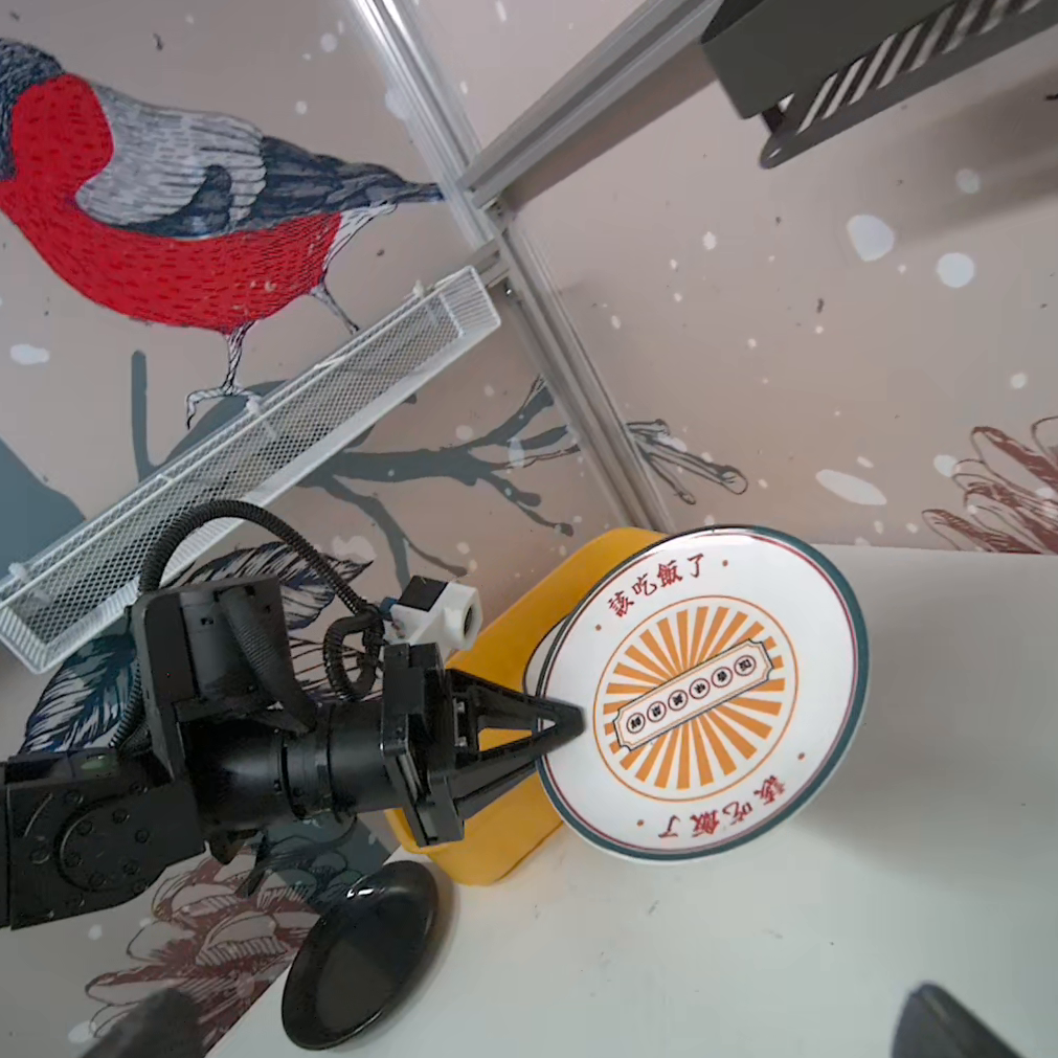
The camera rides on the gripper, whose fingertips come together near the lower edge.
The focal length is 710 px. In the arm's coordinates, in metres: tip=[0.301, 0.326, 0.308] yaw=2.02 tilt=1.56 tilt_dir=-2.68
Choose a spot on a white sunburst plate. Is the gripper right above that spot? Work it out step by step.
White sunburst plate: pixel (700, 697)
Going straight down, the gripper lands: below the image
Gap right in the image ~ 0.016 m
Gap up in the image ~ 0.254 m
Image right, in the arm's axes = (cos(yaw), sin(yaw)) = (cos(2.02), sin(2.02)) = (-0.434, 0.901)
Image up, in the arm's axes = (-sin(yaw), cos(yaw)) = (-0.901, -0.434)
Move = gap right * image right + gap up * image up = 0.016 * (-0.434, 0.901) + 0.254 * (-0.901, -0.434) = (-0.236, -0.096) m
New position = tip + move = (0.301, 0.326) + (-0.236, -0.096) = (0.065, 0.230) m
Distance to move = sqrt((-0.236)**2 + (-0.096)**2) = 0.255 m
Lined up (within 0.02 m)? 0.255 >= 0.02, so no
